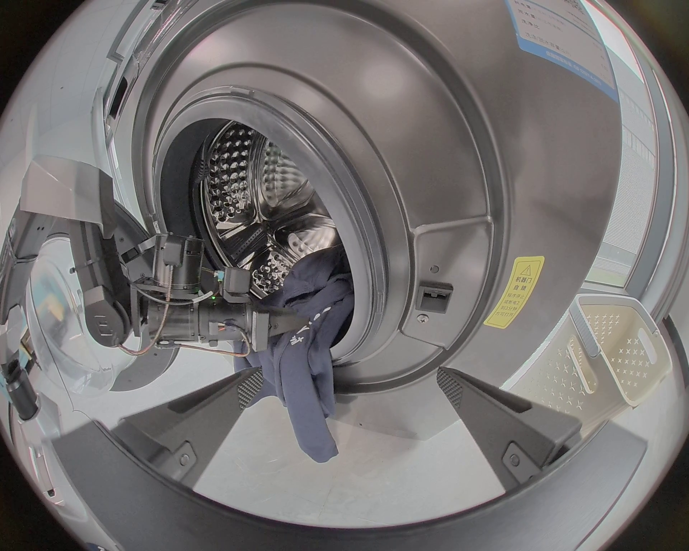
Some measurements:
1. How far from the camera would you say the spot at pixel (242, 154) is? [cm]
About 37.2 centimeters.
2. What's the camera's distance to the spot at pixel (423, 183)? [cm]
About 8.4 centimeters.
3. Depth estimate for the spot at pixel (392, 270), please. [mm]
About 118 millimeters.
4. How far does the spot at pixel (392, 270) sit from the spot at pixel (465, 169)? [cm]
About 7.1 centimeters.
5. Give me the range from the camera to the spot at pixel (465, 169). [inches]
About 2.8 inches.
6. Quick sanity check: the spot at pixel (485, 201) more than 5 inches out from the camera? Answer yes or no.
No.
